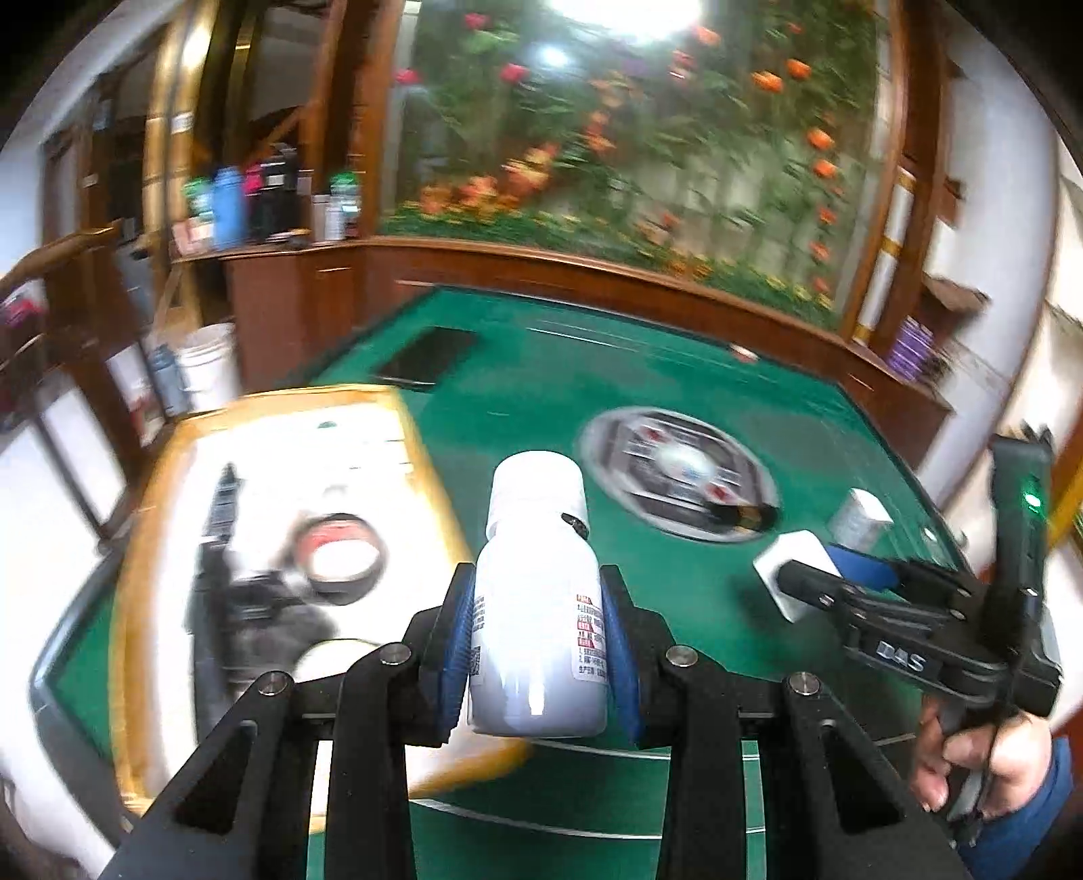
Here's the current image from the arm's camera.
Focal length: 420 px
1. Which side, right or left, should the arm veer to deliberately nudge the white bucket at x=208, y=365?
left
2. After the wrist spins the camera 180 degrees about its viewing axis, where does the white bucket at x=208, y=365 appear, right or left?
right
